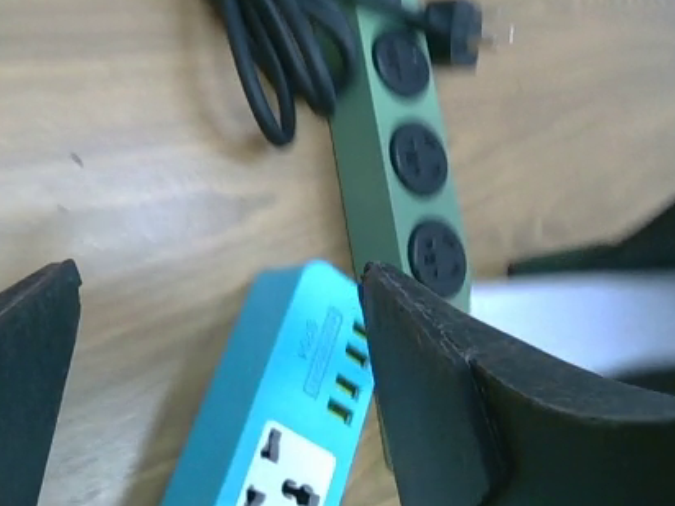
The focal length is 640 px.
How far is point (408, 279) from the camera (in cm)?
13.0
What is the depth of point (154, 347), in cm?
22.6
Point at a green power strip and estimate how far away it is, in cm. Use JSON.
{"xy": [389, 125], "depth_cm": 27.8}
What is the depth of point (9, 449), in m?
0.108
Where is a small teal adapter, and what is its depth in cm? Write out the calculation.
Pixel: (253, 496)
Edges: (199, 413), (348, 473)
Span in pixels = √((348 - 199)² + (473 - 413)²) = 161 px
Actual span ≈ 5.6 cm
Depth = focal length × actual span / span in pixels = 640 × 5.6 / 161 = 22.3 cm
